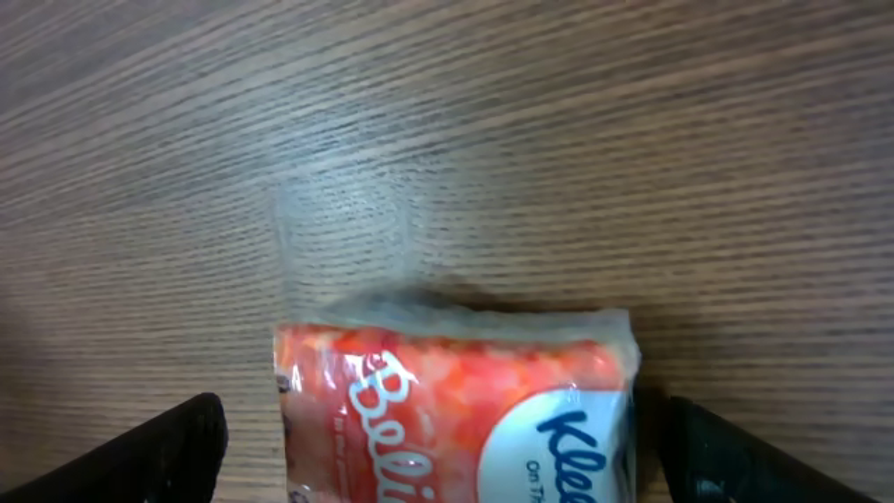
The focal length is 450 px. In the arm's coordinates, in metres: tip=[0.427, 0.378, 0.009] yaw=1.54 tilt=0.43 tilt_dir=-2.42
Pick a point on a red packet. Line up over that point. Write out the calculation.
Red packet: pixel (418, 377)
Spot straight below the gripper: (441, 416)
Gap right in the picture ≈ 0.000 m
Gap up in the picture ≈ 0.013 m
Picture right, in the arm's axes = (cos(yaw), sin(yaw)) = (cos(1.54), sin(1.54)) = (0.031, 1.000)
Picture up, in the arm's axes = (-sin(yaw), cos(yaw)) = (-1.000, 0.031)
Move = gap right * picture right + gap up * picture up = 0.000 * (0.031, 1.000) + 0.013 * (-1.000, 0.031) = (-0.013, 0.000) m
New position = tip + move = (0.427, 0.378) + (-0.013, 0.000) = (0.414, 0.378) m
Distance to move = sqrt((-0.013)^2 + 0.000^2) = 0.013 m
Lined up to begin with (within 0.02 m)? 0.013 < 0.02, so yes
